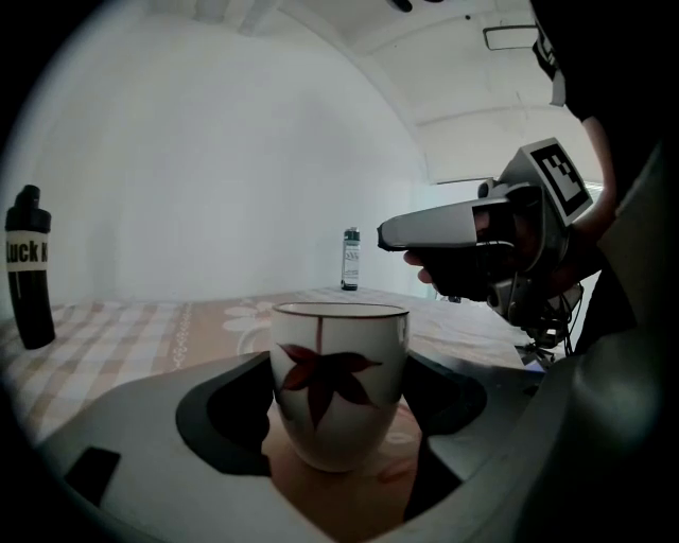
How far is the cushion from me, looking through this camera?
The camera can't see the cushion from here.

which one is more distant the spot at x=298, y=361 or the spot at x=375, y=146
It's the spot at x=375, y=146.

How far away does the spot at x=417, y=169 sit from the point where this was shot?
That's 149.4 cm.

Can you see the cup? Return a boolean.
True

